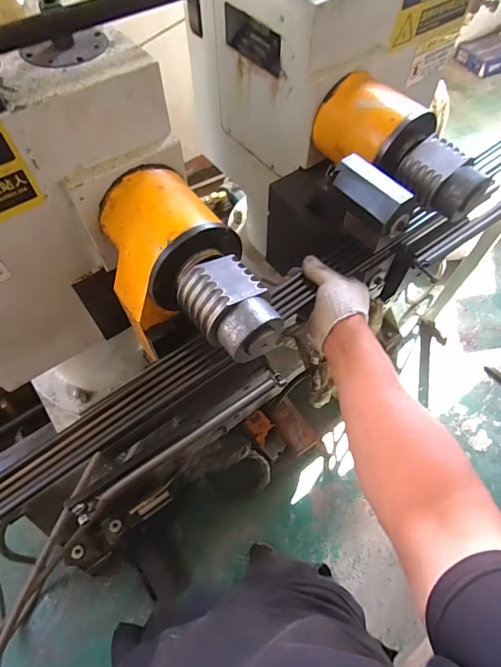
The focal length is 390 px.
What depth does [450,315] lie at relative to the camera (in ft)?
6.151

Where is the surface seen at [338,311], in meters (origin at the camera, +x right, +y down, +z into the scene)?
(0.113, -0.029, 0.507)

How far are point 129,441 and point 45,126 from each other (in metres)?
0.361

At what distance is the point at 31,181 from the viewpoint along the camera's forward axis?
438 millimetres

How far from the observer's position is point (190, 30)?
72.9 cm

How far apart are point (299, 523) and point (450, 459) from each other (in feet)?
3.752

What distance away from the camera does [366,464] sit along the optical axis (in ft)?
1.364

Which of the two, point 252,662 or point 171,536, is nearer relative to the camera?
point 252,662

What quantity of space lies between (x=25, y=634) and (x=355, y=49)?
66.85 inches

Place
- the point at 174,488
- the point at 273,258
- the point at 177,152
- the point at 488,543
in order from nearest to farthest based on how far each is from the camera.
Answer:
the point at 488,543, the point at 177,152, the point at 273,258, the point at 174,488

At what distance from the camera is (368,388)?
455 millimetres

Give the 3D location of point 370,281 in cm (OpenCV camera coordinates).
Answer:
(19.0, -8.3, 62.6)

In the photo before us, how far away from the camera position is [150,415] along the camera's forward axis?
49.3 cm

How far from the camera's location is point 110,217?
47.8cm

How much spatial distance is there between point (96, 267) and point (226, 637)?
1.569 ft

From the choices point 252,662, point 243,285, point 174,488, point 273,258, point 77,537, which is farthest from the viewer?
point 174,488

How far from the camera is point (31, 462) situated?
452mm

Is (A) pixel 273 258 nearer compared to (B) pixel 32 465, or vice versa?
(B) pixel 32 465

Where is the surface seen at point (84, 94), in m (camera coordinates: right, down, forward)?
(-0.172, -0.248, 0.408)

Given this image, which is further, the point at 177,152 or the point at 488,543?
the point at 177,152

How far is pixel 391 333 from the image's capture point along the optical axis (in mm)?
1752

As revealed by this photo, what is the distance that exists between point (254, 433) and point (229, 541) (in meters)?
0.377

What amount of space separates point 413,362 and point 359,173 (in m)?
1.471
